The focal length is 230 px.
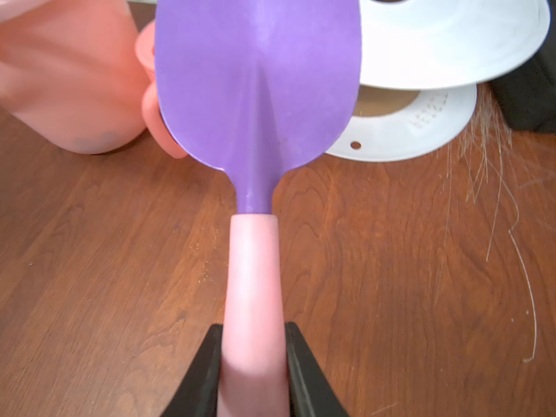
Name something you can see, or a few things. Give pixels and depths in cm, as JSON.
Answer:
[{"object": "purple trowel", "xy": [258, 89], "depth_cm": 9.6}]

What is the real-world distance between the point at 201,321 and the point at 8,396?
7.48 inches

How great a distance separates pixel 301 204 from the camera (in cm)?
27.6

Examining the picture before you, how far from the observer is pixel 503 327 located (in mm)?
230

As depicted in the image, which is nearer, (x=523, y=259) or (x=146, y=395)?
(x=146, y=395)

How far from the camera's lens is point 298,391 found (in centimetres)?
5.9

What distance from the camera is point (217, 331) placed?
7.4 cm

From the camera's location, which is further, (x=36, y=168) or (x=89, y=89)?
(x=36, y=168)

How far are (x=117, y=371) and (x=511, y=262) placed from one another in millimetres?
393

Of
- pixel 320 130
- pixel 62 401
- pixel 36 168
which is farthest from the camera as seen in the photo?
pixel 36 168

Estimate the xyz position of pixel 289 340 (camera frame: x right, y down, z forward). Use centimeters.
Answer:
(0.3, 3.8, 7.3)

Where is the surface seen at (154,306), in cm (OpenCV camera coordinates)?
(-12.8, 9.5, 23.1)

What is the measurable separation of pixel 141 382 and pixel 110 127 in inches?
10.42

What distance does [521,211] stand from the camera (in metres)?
0.274

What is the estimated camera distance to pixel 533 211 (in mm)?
275

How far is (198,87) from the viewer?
94 mm

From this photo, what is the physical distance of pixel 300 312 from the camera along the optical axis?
0.231m

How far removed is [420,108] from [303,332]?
1.005ft
